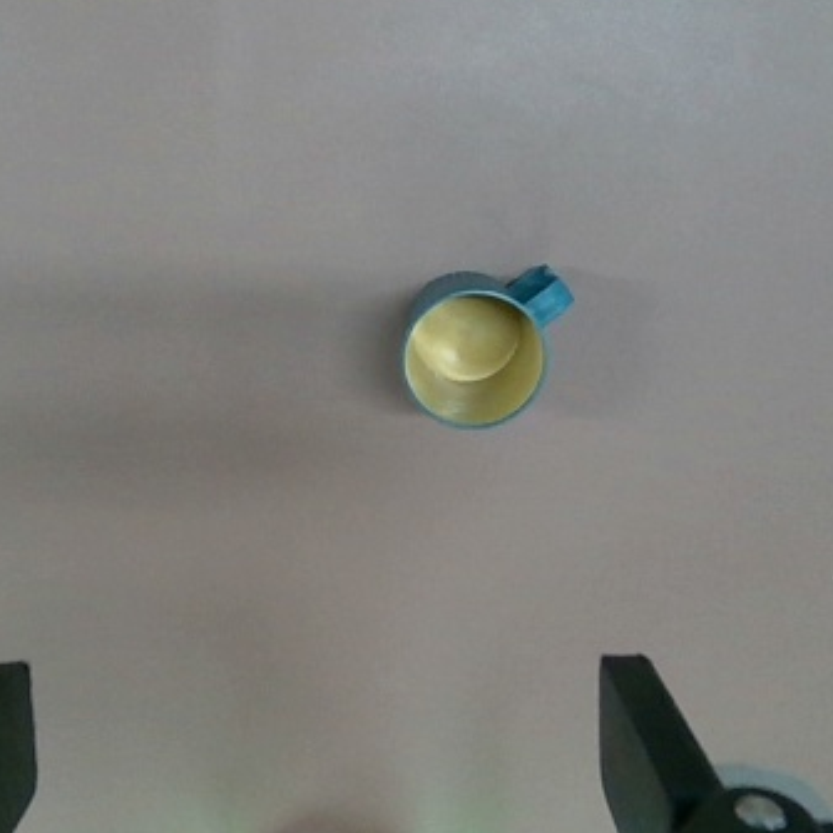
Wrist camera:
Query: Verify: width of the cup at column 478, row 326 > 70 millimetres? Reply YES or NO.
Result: YES.
